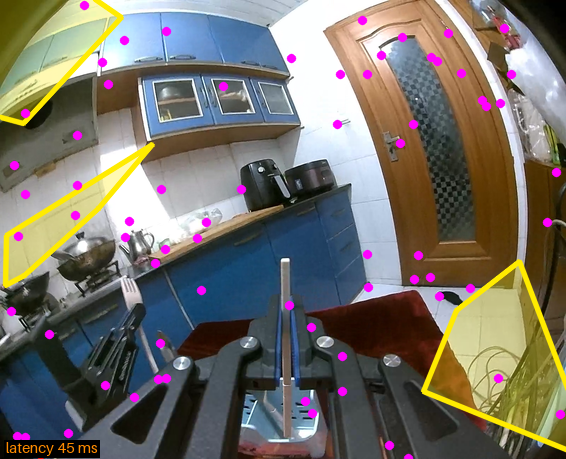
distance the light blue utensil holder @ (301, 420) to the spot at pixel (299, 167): 132.3 cm.
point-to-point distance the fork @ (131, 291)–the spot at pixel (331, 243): 116.1 cm.
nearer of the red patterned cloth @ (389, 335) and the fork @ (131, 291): The fork.
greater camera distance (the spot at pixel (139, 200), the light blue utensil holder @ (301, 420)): The spot at pixel (139, 200).
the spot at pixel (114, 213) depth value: 89.0 cm.
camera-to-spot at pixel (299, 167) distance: 131.7 cm.
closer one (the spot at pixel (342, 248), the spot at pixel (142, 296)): The spot at pixel (142, 296).
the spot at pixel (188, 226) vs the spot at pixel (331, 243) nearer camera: The spot at pixel (188, 226).
